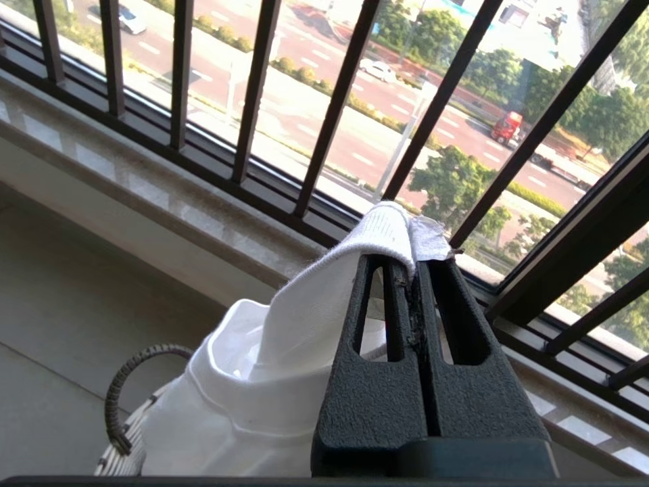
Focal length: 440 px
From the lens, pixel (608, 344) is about 73.2 cm away.
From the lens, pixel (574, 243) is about 59.5 cm away.
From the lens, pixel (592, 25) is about 44.8 cm away.
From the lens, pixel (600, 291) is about 67.2 cm away.
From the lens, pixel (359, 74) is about 60.9 cm away.
